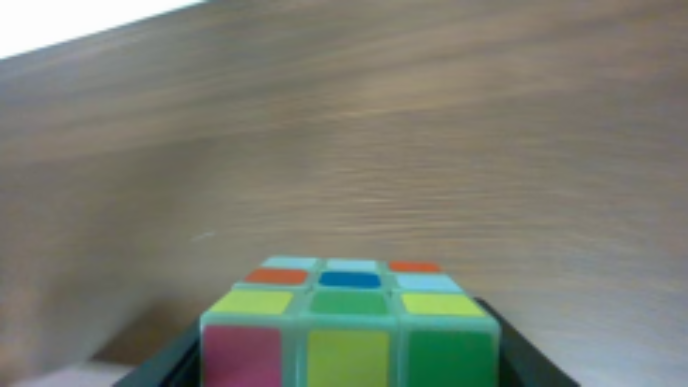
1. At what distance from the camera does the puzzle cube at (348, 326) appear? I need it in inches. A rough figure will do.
3 in
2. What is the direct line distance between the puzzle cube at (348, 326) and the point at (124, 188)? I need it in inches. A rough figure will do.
16 in
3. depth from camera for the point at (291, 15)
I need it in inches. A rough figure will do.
14 in
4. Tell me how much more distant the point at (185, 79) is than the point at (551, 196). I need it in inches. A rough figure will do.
5 in
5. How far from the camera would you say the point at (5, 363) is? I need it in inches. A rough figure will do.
16 in
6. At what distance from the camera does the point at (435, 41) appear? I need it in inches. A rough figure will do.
12 in
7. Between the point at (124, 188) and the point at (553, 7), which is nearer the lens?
The point at (553, 7)
